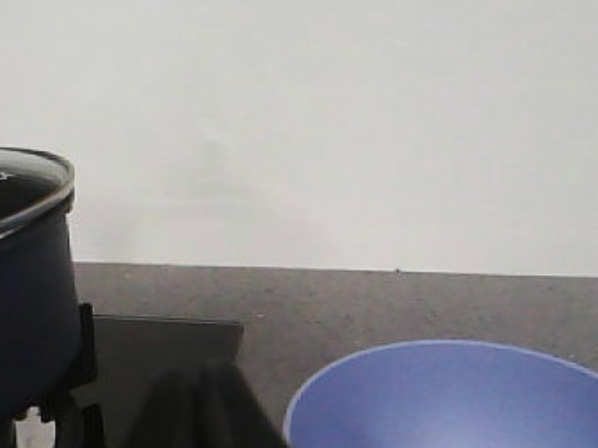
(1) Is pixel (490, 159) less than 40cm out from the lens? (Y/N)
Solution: N.
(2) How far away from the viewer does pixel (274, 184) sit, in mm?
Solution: 662
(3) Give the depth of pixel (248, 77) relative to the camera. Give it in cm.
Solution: 63
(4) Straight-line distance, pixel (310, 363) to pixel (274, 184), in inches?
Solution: 6
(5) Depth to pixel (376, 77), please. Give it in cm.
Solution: 63
